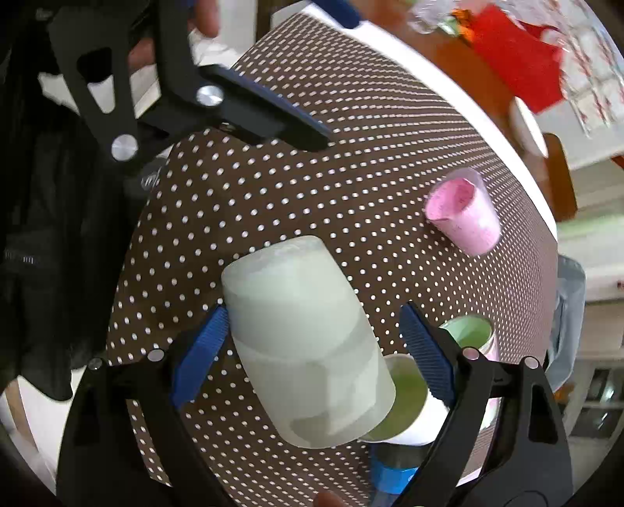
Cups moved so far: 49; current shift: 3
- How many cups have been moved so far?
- 49 cups
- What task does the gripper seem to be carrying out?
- It seems to be picking up or placing a cup on a table.
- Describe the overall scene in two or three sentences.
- A black gripper with blue pads reaches over a table with a brown, white-dotted covering. A pale cup sits between its jaws, with a pink cup and other cups with green insides nearby. Another black and blue gripper is visible at the upper left, and something bright red lies on a surface in the background.
- Distance between the brown dotted tablecloth located at x=272, y=202 and the pale green frosted cup located at x=308, y=343 please
Use a full sentence.
- Taking depth into account, the brown dotted tablecloth located at x=272, y=202 and the pale green frosted cup located at x=308, y=343 are 10.0 cm apart.
- Estimate the distance between the camera and the spot at x=450, y=363. Use a full sentence.
- From the viewpoint of this photo, the spot at x=450, y=363 is 6.5 cm away.
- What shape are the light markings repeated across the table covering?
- Small round dots
- Distance from camera: which is greater, the spot at x=190, y=221 or the spot at x=310, y=358? Use a full sentence.
- Between the spot at x=190, y=221 and the spot at x=310, y=358, the object deeper in the scene is the spot at x=190, y=221.
- Along the camera's viewing axis, how much farther is the brown dotted tablecloth located at x=272, y=202 than the pale green frosted cup located at x=308, y=343? Use a full sentence.
- From the viewpoint, the brown dotted tablecloth located at x=272, y=202 is farther than the pale green frosted cup located at x=308, y=343 by approximately 6.8 cm.
